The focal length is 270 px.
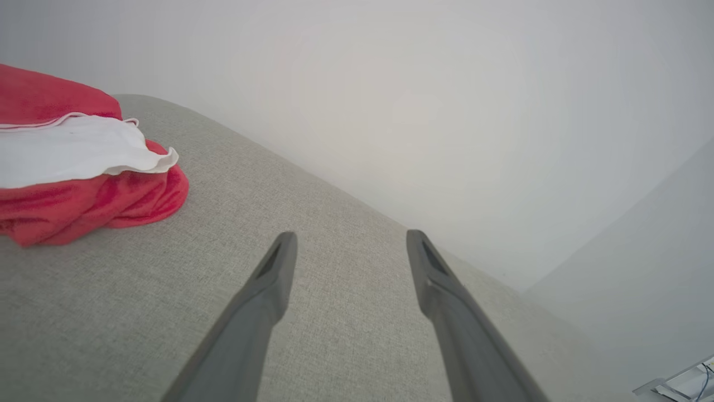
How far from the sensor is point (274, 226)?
278 mm

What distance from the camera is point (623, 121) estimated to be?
513 millimetres

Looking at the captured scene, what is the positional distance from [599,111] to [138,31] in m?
0.859

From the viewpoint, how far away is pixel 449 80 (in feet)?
1.562

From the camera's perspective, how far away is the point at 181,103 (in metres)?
0.516

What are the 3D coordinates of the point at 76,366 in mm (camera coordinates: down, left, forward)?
(91, 145, 133)

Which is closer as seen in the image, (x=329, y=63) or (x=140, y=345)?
(x=140, y=345)

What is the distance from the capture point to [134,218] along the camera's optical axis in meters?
0.209

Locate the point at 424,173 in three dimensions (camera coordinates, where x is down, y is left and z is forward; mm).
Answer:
(-40, -147, 575)

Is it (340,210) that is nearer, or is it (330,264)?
(330,264)

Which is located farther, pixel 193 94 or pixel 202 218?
pixel 193 94

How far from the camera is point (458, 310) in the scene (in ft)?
0.234

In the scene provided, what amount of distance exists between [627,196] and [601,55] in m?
0.355

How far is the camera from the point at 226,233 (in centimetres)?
24.2

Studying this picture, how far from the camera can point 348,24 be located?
44.1 cm

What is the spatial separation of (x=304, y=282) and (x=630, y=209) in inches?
31.90

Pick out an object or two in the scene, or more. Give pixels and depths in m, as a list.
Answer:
- garment (78, 168): 0.163 m

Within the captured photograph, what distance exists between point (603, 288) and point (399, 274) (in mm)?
852
